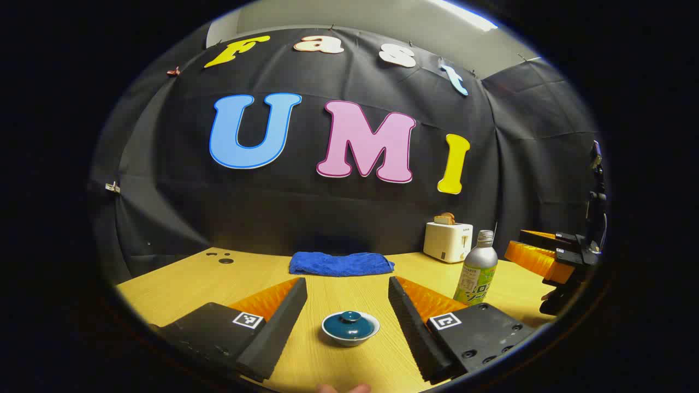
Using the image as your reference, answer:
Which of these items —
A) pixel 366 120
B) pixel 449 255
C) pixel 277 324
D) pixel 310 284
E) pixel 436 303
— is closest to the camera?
pixel 277 324

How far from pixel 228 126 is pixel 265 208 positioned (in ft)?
1.308

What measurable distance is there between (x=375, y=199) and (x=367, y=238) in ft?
0.606

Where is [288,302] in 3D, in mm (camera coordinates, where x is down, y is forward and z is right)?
(80, 98, -45)

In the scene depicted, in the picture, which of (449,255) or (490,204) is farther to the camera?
(490,204)

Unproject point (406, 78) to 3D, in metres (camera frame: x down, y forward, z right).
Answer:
(-0.754, 0.706, 0.290)

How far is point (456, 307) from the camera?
0.260ft

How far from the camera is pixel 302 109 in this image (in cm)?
59.2

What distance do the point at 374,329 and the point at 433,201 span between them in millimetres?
726

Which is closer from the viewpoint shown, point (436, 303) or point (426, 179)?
point (436, 303)

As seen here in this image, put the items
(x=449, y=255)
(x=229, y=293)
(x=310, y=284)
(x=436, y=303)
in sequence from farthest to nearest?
(x=449, y=255) → (x=310, y=284) → (x=229, y=293) → (x=436, y=303)

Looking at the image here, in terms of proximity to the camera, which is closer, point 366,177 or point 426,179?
point 366,177

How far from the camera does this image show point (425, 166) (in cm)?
75.8

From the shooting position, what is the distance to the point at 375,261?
1.983ft

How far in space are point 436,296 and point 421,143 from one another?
79.9 cm

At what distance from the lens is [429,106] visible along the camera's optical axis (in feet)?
2.419

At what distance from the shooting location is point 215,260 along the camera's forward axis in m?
0.464

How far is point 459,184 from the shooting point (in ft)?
2.619

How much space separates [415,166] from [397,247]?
42.4cm

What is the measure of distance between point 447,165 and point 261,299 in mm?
916

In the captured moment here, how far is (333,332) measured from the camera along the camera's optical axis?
0.165m

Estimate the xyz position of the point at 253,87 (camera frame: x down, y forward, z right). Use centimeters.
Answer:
(-54.1, 49.9, -42.1)

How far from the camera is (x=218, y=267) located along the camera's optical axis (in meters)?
0.413
